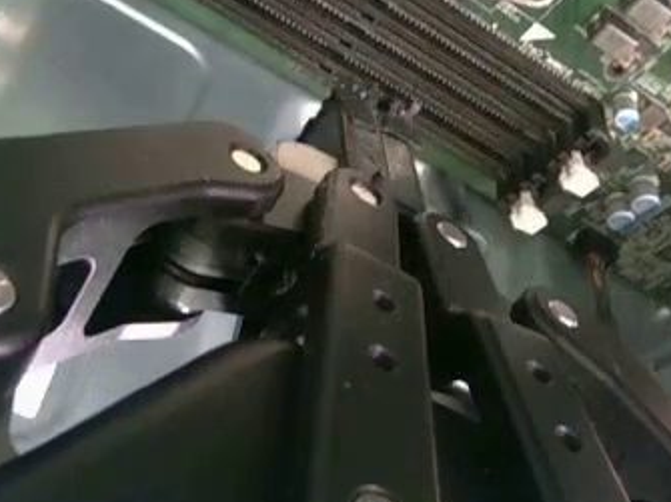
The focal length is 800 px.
depth check: the spot at (431, 221) vs the spot at (593, 95), which is farther
Use a full sentence.
=> Ranking the spot at (431, 221) and the spot at (593, 95) by depth, the farther comes out as the spot at (593, 95).
depth check: the spot at (123, 123) vs the spot at (329, 63), which is farther
Use a full sentence.
=> Ranking the spot at (123, 123) and the spot at (329, 63) by depth, the farther comes out as the spot at (329, 63).
If I'm looking through this camera, how far away is the spot at (451, 163) in cm? Use a full sentence.
=> The spot at (451, 163) appears at a camera distance of 23.4 centimetres.
Distance of the spot at (431, 221) relative to the spot at (329, 63) in cm? Use a full sentence.
=> The vector from the spot at (329, 63) to the spot at (431, 221) has a length of 10.0 centimetres.
Distance from the spot at (593, 95) to the spot at (451, 163) in cm? Use a full sentence.
=> The spot at (451, 163) and the spot at (593, 95) are 4.5 centimetres apart.
Estimate the distance that separates the spot at (123, 123) and the spot at (499, 77). Answer in cm. Use a full sentence.
=> The vector from the spot at (123, 123) to the spot at (499, 77) has a length of 9.9 centimetres.
What's the depth to the spot at (285, 93) in cm? Use a full sentence.
=> The spot at (285, 93) lies at roughly 21.9 centimetres from the camera.
